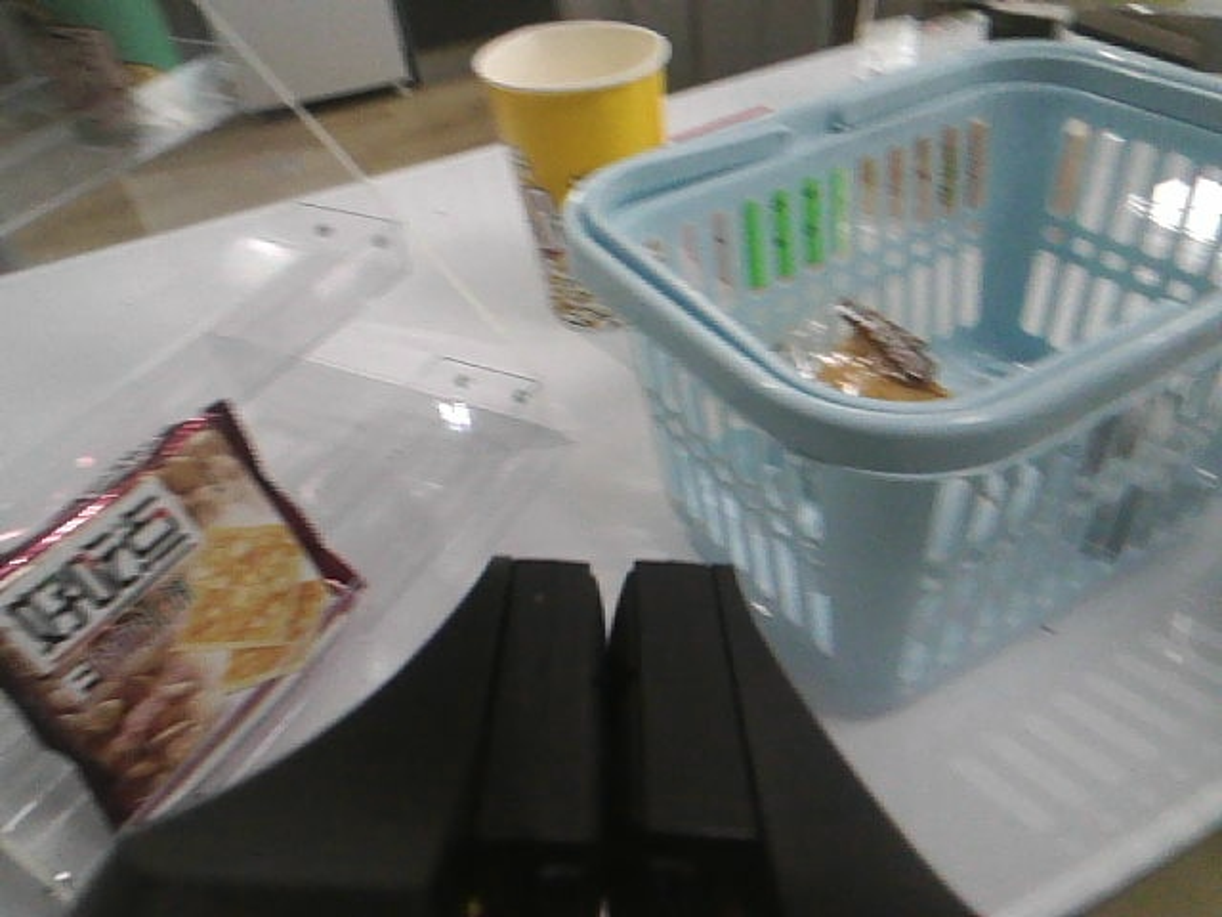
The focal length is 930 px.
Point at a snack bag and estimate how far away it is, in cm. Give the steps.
Position in the image: (180, 591)
Endpoints: (78, 501), (250, 716)
Size in pixels = sqrt((250 - 78)^2 + (716 - 501)^2) = 275 px
Physical size: about 12.1 cm
Distance = focal length * physical size / size in pixels = 930 * 12.1 / 275 = 40.9 cm
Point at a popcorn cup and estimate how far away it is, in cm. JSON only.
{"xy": [575, 86], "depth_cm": 55.1}
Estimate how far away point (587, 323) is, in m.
0.674
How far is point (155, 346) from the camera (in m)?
0.717
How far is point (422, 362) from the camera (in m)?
0.666
